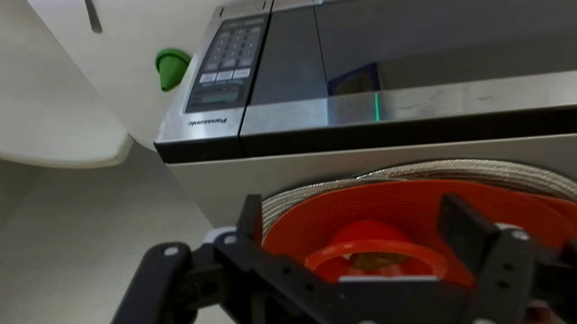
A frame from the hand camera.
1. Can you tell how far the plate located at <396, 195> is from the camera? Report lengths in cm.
It's roughly 32.3 centimeters from the lens.
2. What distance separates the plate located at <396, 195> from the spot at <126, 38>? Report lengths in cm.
Looks like 52.0 centimeters.
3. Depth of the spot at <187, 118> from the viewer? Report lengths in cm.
Close to 32.3 centimeters.
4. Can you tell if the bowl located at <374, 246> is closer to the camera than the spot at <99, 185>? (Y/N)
Y
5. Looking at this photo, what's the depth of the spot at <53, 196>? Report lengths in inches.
Somewhere near 43.9 inches.
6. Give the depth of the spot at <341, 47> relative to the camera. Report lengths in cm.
The depth is 36.0 centimeters.
